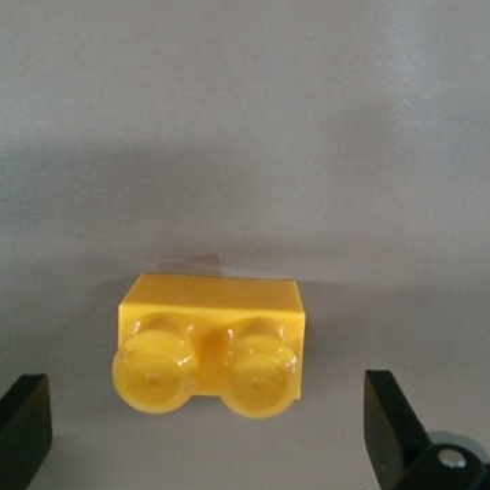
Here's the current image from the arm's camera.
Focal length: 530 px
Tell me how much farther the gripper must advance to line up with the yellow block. 1.6 centimetres.
